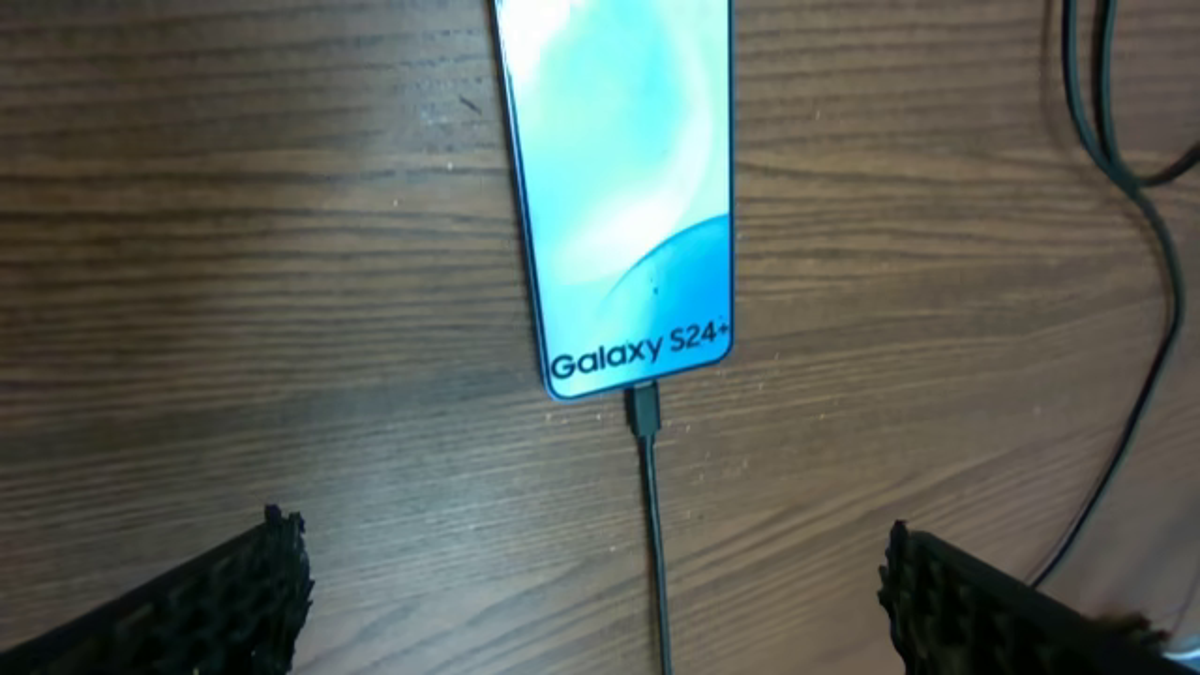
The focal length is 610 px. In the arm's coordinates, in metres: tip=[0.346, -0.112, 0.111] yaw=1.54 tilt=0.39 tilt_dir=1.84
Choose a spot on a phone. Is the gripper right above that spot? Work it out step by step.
Phone: at (619, 64)
Spot straight below the gripper: (462, 324)
Gap right in the picture ≈ 0.051 m
Gap up in the picture ≈ 0.080 m
Picture right, in the arm's axes = (cos(yaw), sin(yaw)) = (cos(1.54), sin(1.54)) = (0.031, 1.000)
Picture up, in the arm's axes = (-sin(yaw), cos(yaw)) = (-1.000, 0.031)
Move = gap right × picture right + gap up × picture up = 0.051 × (0.031, 1.000) + 0.080 × (-1.000, 0.031) = (-0.078, 0.053) m
Goal = tip + move = (0.346, -0.112) + (-0.078, 0.053) = (0.268, -0.059) m
Length of the move = √((-0.078)² + 0.053²) = 0.094 m
Lined up (within 0.02 m)? 0.094 ≥ 0.02, so no
